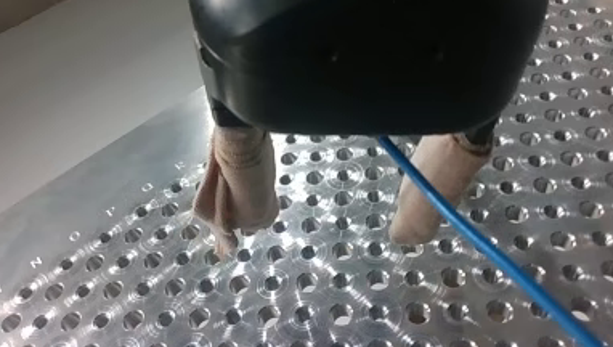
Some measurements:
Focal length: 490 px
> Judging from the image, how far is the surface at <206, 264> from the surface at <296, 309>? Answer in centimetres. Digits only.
4.8
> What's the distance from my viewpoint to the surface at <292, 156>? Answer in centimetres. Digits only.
24.7
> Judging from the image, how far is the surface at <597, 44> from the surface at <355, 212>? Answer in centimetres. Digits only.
16.6
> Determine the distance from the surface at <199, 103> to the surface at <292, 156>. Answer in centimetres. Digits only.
8.0
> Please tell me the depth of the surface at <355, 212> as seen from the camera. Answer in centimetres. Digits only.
21.6
